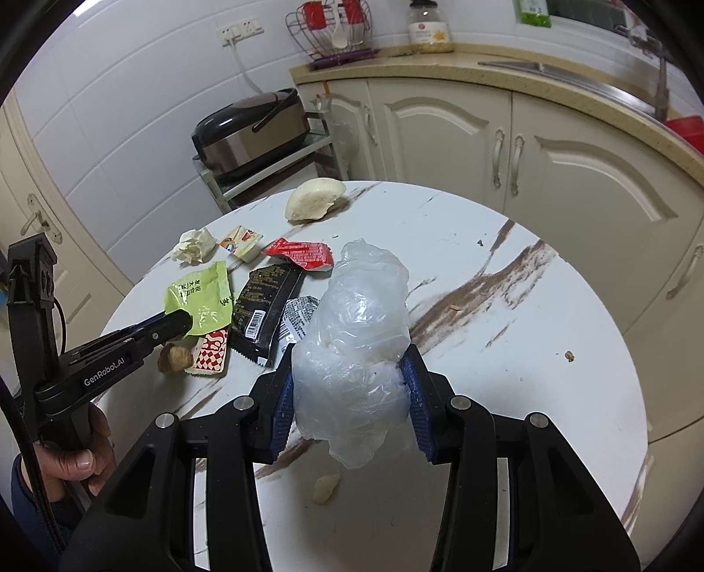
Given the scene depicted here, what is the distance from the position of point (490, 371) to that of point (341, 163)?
897 mm

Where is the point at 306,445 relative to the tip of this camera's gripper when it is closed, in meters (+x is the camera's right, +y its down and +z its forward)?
(-0.025, 0.056, 0.005)

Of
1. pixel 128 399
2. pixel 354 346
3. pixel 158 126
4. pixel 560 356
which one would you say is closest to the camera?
pixel 354 346

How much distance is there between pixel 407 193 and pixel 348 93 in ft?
2.162

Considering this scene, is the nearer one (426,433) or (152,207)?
(426,433)

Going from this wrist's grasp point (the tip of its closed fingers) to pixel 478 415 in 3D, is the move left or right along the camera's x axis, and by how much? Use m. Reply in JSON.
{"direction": "right", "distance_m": 0.037}

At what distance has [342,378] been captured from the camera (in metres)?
0.093

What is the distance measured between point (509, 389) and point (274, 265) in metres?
0.198

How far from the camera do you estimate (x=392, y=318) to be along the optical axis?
10.8 cm

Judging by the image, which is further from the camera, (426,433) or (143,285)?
(143,285)

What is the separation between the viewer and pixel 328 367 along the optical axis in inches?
3.74

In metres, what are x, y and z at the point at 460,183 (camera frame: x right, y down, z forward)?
(0.277, -0.250, 0.608)

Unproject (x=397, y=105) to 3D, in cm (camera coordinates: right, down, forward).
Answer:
(12.4, -46.3, 59.2)

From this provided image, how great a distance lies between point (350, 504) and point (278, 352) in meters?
0.109

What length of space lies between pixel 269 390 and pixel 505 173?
1.953 feet

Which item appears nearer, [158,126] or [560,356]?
[560,356]

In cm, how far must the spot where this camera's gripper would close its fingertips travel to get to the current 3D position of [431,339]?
5.8

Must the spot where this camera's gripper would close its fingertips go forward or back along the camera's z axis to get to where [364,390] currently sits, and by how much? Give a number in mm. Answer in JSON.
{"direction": "back", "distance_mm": 37}

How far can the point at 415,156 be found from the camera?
2.234 ft

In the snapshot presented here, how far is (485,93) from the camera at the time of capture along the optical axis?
0.382m

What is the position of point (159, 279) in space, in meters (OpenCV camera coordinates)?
(-0.244, -0.006, 0.289)

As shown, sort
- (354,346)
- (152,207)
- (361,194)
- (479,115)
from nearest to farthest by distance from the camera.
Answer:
(354,346) → (361,194) → (479,115) → (152,207)

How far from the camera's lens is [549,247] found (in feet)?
0.589

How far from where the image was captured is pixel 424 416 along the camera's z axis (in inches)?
2.92

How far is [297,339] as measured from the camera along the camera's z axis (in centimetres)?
17.7

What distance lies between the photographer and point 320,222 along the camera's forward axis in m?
0.265

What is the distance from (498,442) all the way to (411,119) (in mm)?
713
